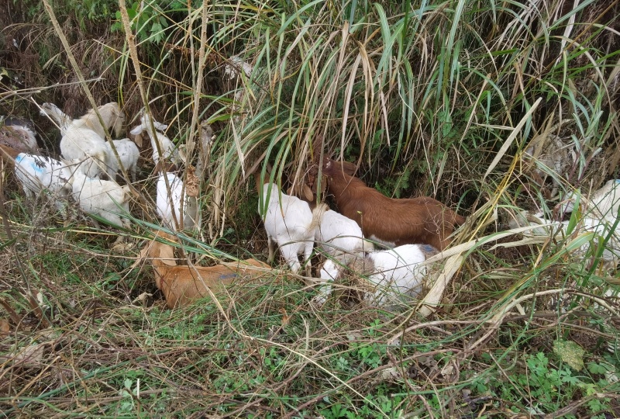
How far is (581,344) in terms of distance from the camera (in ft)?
6.92

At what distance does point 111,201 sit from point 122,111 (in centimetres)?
131

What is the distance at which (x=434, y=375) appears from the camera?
6.21ft

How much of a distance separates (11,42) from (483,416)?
5515 mm

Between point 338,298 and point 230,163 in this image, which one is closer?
point 338,298

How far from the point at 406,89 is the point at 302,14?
849 millimetres

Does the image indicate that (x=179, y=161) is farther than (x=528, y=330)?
Yes

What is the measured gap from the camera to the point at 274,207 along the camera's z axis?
3.07 metres

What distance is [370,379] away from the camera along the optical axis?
1948mm

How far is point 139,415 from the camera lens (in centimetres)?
172

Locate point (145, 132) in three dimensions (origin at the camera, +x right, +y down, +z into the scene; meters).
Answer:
(-1.48, -0.69, 4.22)

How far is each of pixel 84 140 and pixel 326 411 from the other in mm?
3073

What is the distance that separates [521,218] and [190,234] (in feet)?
6.77

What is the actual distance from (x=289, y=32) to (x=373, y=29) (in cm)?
55

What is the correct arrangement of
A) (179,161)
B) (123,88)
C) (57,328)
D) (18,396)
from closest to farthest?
(18,396) < (57,328) < (179,161) < (123,88)

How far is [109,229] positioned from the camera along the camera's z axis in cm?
337

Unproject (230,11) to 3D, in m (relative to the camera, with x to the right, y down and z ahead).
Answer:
(-0.57, -1.41, 3.35)

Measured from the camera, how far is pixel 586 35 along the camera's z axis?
3266 millimetres

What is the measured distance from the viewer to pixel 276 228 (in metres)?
3.07

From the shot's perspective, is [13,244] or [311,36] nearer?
[13,244]

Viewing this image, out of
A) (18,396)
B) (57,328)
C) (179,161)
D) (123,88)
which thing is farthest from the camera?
(123,88)

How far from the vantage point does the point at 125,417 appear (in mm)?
1741

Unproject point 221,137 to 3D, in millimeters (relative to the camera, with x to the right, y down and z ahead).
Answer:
(-629, -508, 3334)
